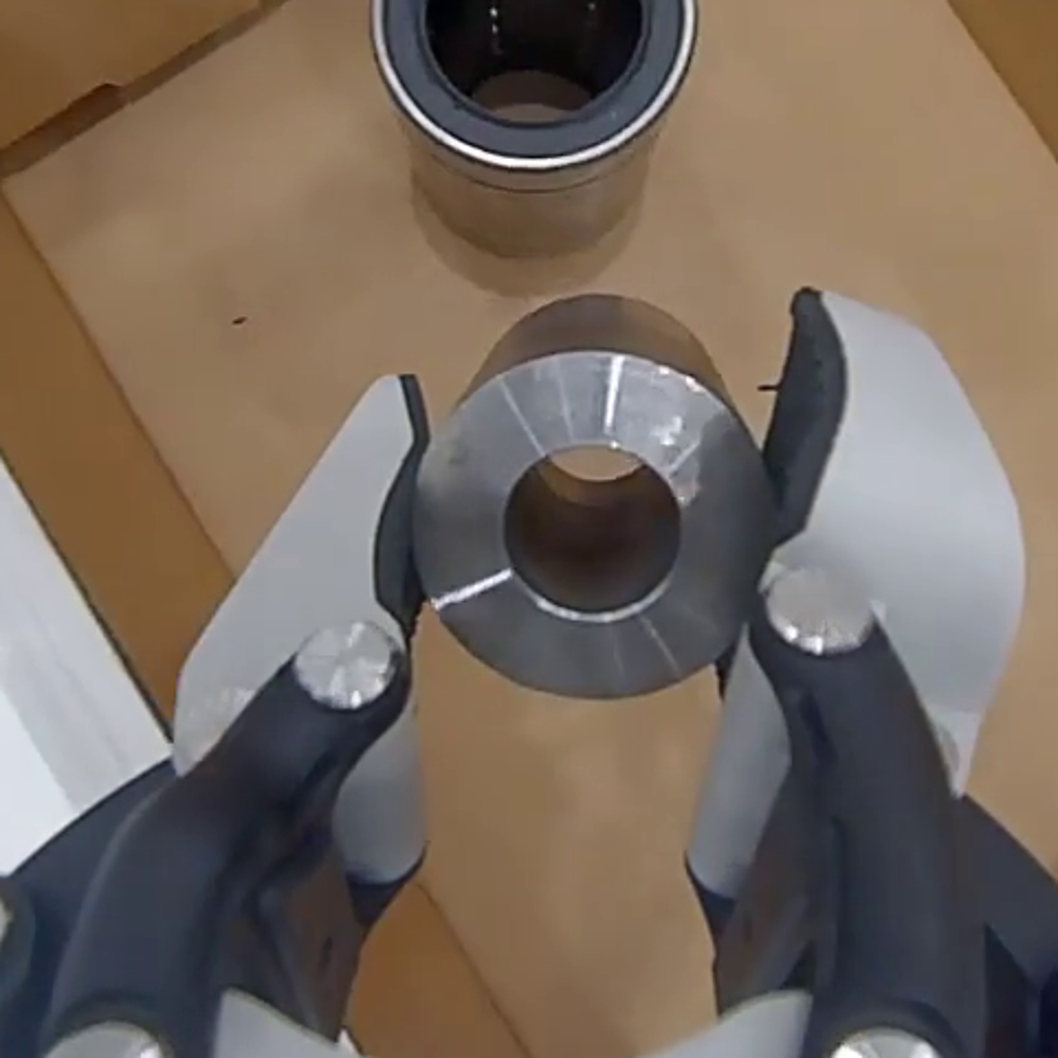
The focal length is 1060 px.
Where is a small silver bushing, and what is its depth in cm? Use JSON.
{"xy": [537, 3], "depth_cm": 18.5}
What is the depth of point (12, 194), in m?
0.228
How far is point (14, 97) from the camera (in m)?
0.212
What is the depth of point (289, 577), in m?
0.100
